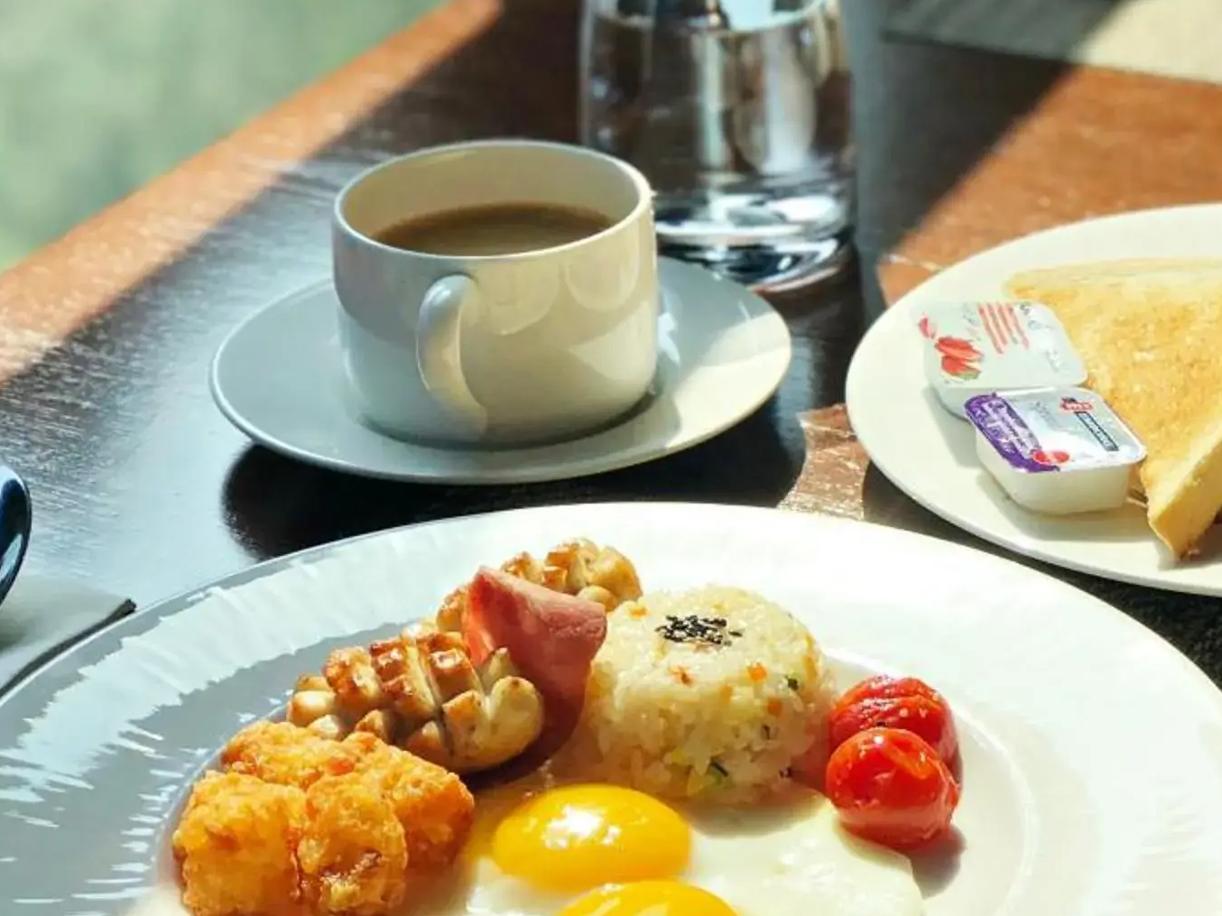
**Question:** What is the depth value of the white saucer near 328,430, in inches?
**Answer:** Looks like 42.5 in.

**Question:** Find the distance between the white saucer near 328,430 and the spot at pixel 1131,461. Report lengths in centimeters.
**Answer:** That's roughly 20.7 cm.

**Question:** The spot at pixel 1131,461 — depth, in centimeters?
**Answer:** I'd estimate 103.7 cm.

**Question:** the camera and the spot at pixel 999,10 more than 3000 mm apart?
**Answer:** no

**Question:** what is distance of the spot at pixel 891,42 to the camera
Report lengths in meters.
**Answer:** 1.358 m from the camera.

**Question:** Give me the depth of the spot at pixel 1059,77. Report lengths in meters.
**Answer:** Approximately 1.333 m.

